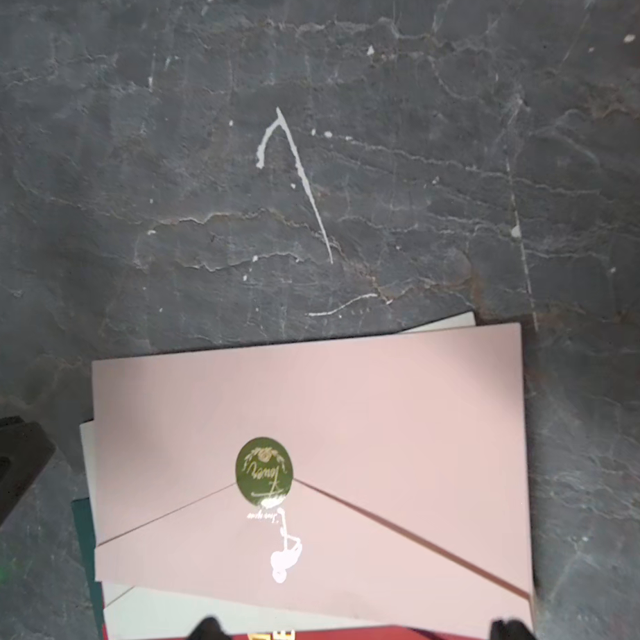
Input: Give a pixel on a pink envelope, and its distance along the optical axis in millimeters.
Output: 338,402, 200 millimeters
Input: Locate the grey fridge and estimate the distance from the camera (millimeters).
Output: I can't spot any grey fridge.
